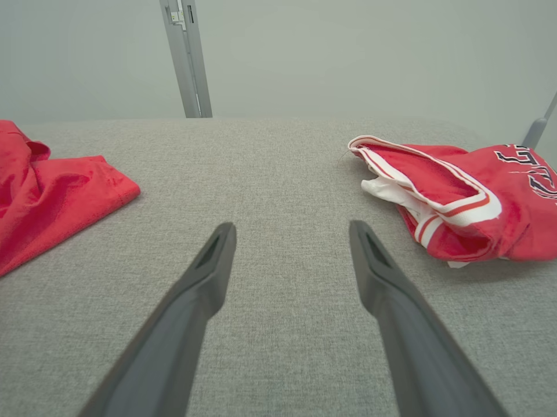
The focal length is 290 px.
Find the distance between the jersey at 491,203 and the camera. Around 7.0 in.
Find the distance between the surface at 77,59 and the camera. Around 26.8 in.
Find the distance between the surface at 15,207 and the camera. Around 8.1 in.
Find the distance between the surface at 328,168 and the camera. Around 12.2 in.
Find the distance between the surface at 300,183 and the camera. Around 11.3 in.
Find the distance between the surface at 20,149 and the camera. Around 9.8 in.
